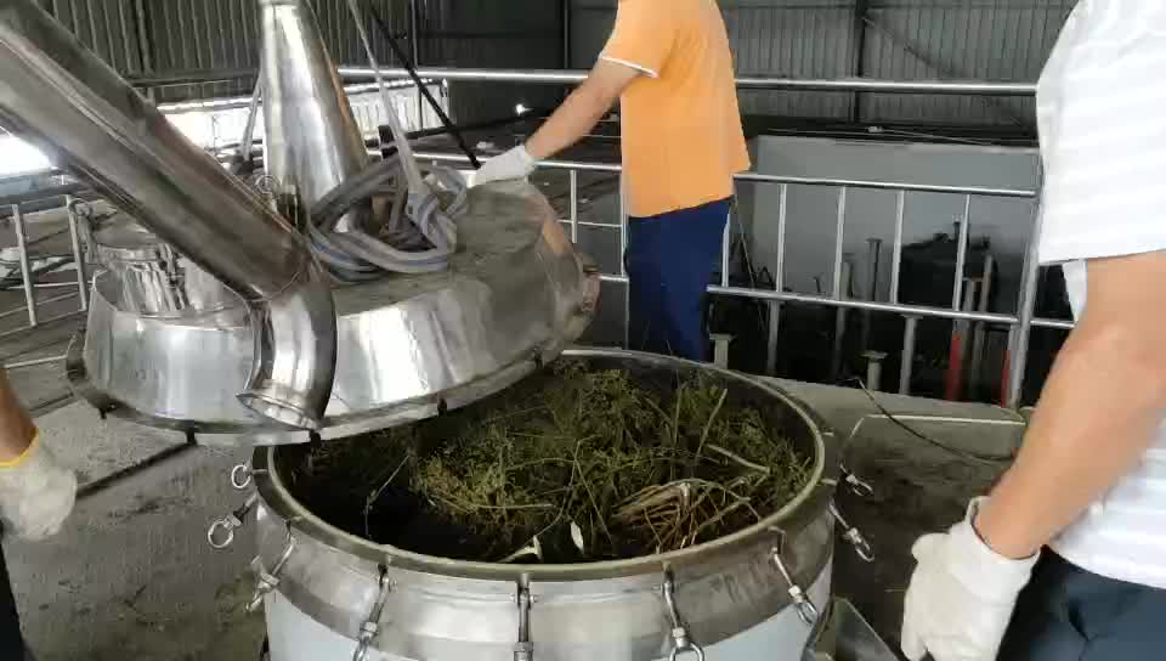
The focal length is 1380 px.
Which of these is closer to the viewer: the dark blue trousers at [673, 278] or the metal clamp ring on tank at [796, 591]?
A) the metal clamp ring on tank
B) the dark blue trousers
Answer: A)
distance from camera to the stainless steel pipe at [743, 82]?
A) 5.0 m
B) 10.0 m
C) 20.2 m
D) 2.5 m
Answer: A)
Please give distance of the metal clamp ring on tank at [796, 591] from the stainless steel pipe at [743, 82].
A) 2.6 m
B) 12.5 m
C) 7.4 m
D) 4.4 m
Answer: A)
